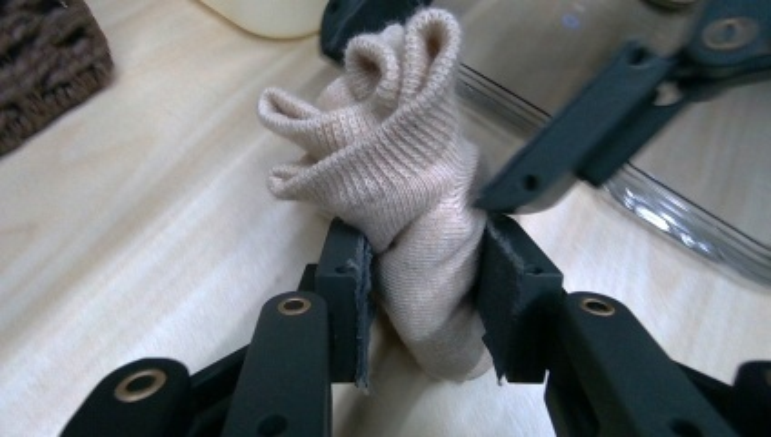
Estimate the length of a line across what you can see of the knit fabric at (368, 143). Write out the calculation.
True span ≈ 5.7 cm
Edge pixels: (353, 40), (398, 333)
Span in the image = sqrt((398 - 353)^2 + (333 - 40)^2) = 296 px
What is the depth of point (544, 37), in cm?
17.9
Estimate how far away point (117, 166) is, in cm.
12.3
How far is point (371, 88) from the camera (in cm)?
7.1
